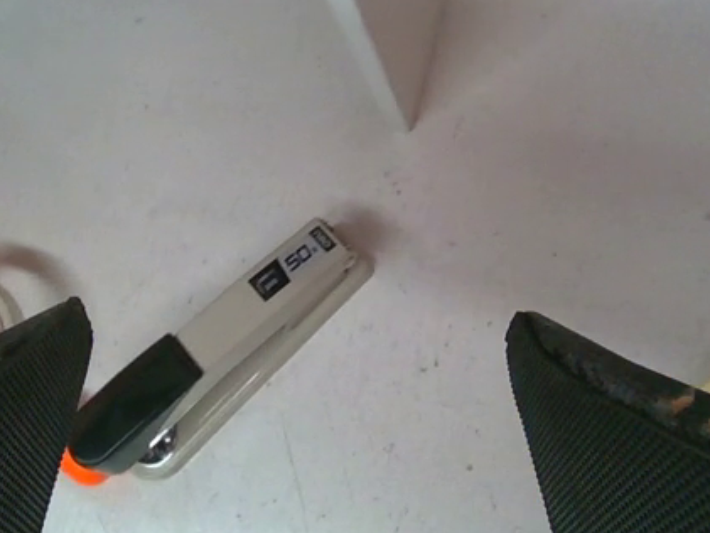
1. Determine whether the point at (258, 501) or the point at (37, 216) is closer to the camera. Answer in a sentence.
The point at (258, 501) is nearer.
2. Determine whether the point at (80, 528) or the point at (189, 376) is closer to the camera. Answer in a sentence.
The point at (189, 376) is nearer.
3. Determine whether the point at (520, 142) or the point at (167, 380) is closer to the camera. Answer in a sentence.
The point at (167, 380) is nearer.
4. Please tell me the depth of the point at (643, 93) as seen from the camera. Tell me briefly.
Maybe 304 mm.
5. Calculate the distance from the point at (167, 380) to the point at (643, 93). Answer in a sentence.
They're about 242 mm apart.
